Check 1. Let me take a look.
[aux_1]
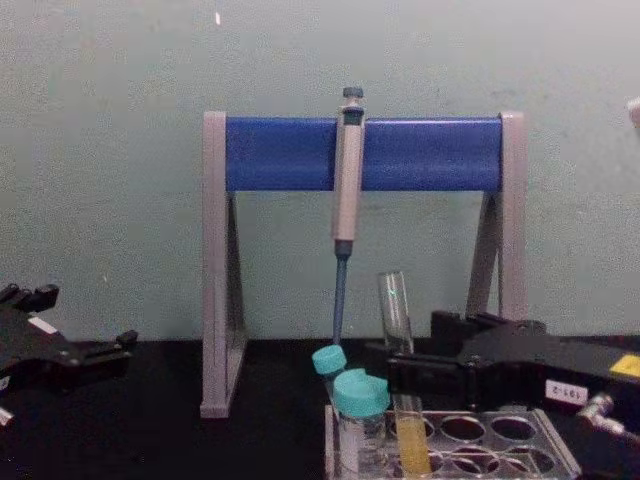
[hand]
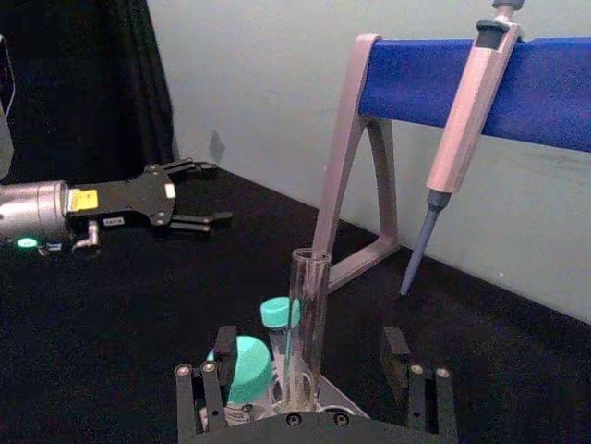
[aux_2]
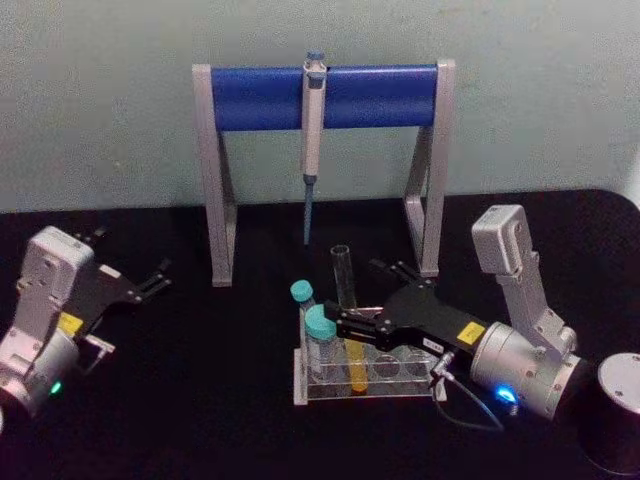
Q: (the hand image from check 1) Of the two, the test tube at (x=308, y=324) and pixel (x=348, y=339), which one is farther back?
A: Pixel (x=348, y=339).
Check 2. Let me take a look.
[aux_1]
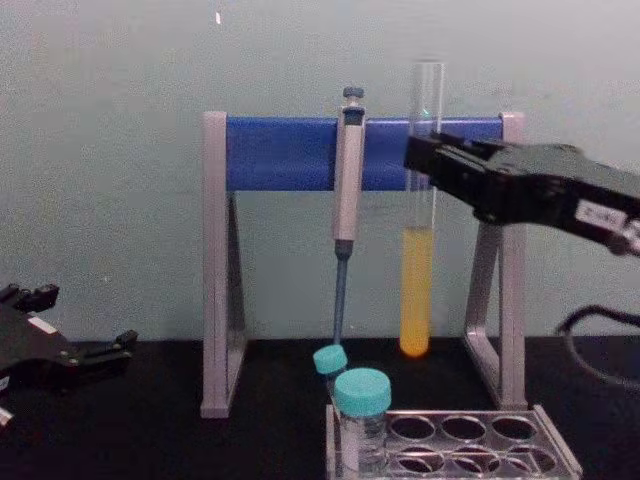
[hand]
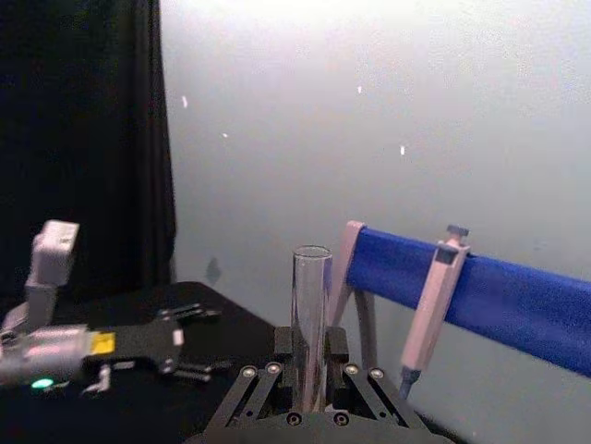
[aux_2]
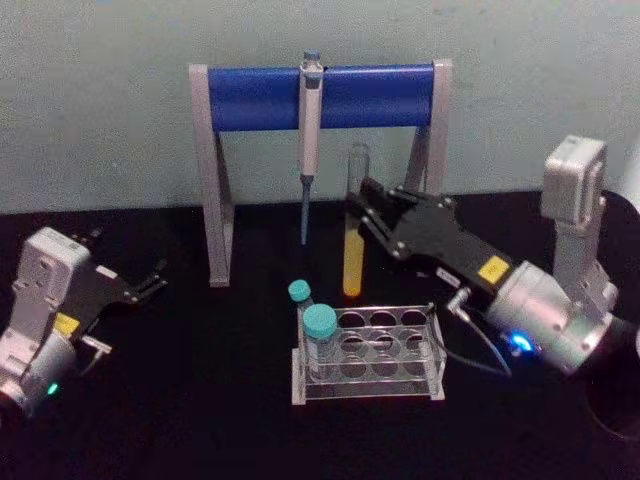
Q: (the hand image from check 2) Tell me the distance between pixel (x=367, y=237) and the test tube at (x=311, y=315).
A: Around 28.9 cm.
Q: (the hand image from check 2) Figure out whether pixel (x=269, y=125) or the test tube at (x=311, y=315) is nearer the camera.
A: The test tube at (x=311, y=315).
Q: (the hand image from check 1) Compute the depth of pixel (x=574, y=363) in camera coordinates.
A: Around 32.9 cm.
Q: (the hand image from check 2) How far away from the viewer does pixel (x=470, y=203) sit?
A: Around 43.2 cm.
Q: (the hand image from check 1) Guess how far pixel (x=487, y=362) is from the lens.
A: Around 33.3 cm.
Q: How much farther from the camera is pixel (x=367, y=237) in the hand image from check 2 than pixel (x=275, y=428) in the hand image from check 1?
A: 32.3 cm.
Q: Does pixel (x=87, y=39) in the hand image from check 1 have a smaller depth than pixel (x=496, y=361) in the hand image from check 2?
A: Nope.
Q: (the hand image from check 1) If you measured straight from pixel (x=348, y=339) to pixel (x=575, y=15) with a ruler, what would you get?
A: Around 35.0 cm.
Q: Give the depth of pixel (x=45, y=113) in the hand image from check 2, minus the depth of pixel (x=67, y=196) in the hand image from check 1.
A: 48.0 cm.
